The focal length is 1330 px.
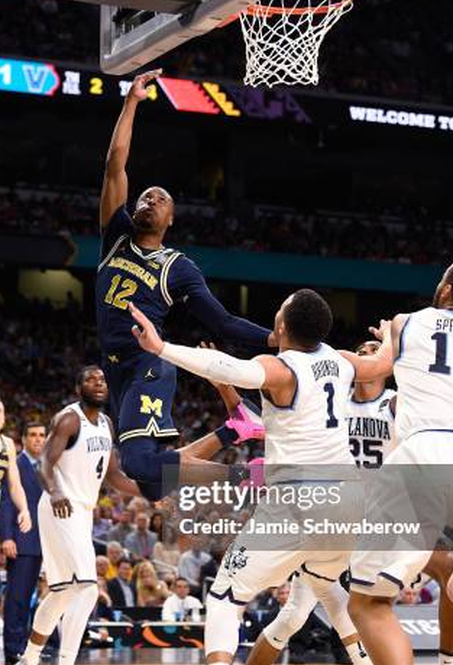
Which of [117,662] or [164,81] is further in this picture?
[164,81]

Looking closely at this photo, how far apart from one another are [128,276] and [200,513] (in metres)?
6.61

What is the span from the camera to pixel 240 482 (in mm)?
7586

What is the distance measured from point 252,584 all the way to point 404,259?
2444 centimetres

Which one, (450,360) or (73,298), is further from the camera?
(73,298)

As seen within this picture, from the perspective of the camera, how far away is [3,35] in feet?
87.8

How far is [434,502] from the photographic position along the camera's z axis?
551cm

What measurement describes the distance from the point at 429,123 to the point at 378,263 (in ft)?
10.9

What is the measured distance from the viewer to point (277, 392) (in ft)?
20.0

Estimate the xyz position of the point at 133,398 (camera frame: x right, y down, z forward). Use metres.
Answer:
(-0.49, 0.35, 7.08)

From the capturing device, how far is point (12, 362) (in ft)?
84.8

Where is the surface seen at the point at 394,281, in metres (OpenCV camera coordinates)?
(3.75, -1.15, 29.68)

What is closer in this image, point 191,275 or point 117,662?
point 191,275

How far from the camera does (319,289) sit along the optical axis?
32.4 m

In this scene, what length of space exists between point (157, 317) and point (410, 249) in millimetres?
23668

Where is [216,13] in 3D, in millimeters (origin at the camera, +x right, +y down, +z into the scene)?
(-50, -1559, 6526)

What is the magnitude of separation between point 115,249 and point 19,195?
2109 centimetres

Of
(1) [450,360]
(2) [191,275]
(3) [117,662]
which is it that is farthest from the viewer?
(3) [117,662]

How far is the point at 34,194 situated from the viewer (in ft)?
92.2

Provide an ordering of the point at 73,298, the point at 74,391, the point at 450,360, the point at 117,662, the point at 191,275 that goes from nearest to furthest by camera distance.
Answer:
the point at 450,360 < the point at 191,275 < the point at 117,662 < the point at 74,391 < the point at 73,298

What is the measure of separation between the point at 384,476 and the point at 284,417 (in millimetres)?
733

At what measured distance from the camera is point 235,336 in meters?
6.99

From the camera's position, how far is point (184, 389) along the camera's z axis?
86.6 feet
